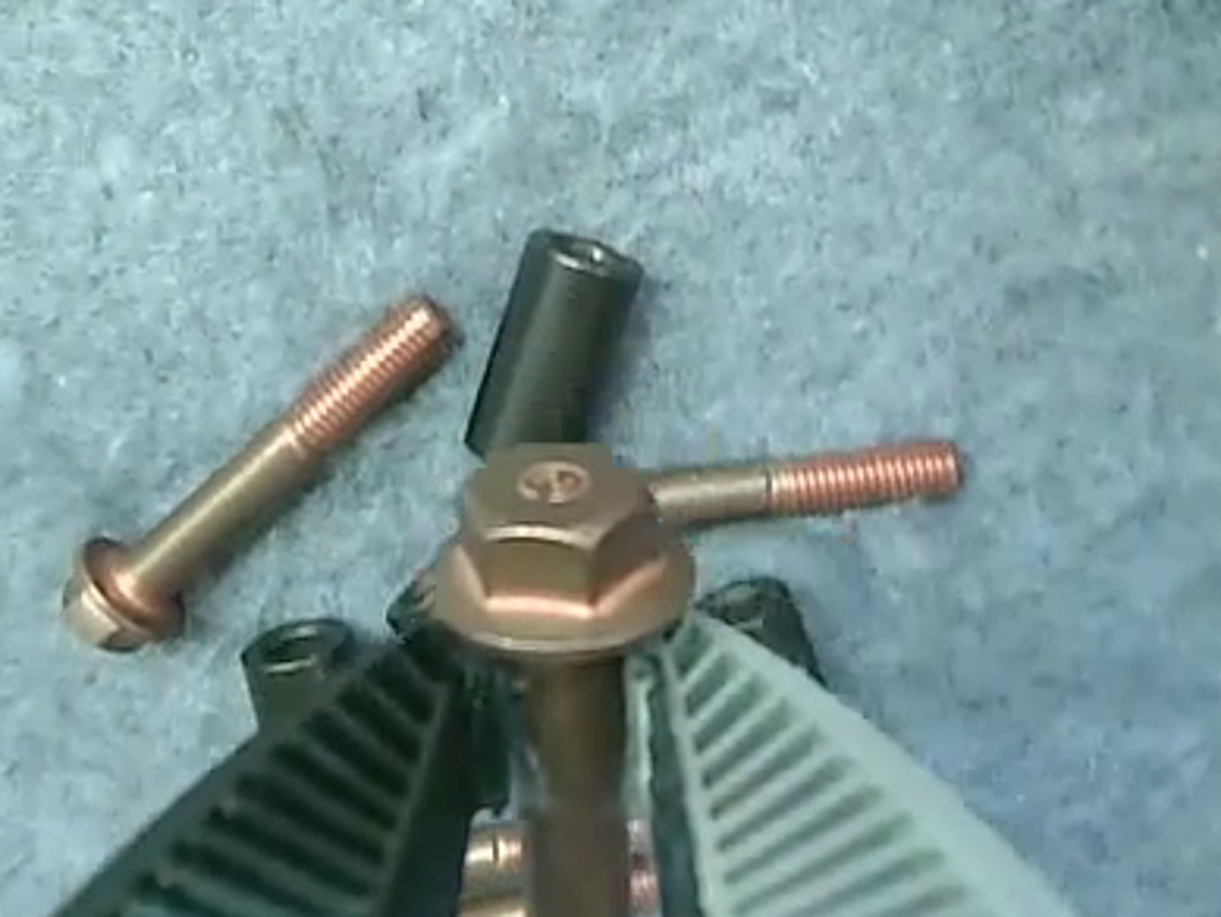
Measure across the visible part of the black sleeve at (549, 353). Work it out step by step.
Actual size: about 1.7 cm
Opposite edges: (497, 336), (608, 373)
Size in the image = sqrt((608 - 497)^2 + (373 - 336)^2) = 117 px
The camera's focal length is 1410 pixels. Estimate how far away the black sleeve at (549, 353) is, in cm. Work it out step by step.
Depth = focal length * actual size / size in the image = 1410 * 1.7 / 117 = 20.5 cm
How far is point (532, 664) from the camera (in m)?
0.109
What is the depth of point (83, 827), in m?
0.246
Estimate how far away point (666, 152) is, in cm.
20.9
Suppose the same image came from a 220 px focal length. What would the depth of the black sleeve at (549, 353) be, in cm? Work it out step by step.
Depth = focal length * actual size / size in the image = 220 * 1.7 / 117 = 3.2 cm
